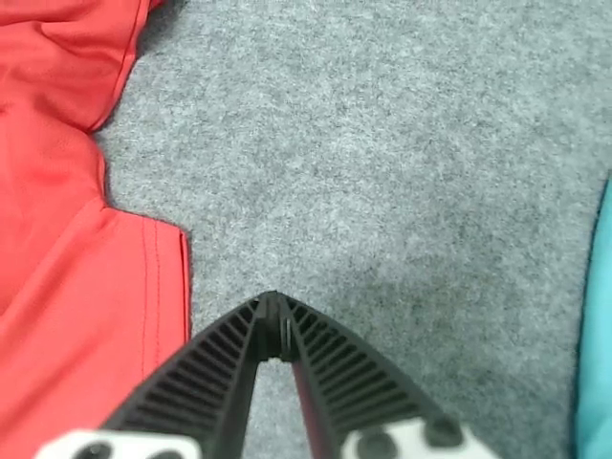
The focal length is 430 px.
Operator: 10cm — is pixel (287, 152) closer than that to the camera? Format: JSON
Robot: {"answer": false}
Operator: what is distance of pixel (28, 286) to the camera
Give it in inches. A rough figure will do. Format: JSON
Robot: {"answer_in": 7}
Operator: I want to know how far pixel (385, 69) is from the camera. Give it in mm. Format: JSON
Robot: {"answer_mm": 231}
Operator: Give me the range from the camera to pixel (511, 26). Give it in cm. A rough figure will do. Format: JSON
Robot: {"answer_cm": 24}
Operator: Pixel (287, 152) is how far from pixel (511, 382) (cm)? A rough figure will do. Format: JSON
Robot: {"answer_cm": 14}
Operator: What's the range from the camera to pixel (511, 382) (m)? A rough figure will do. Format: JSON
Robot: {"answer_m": 0.18}
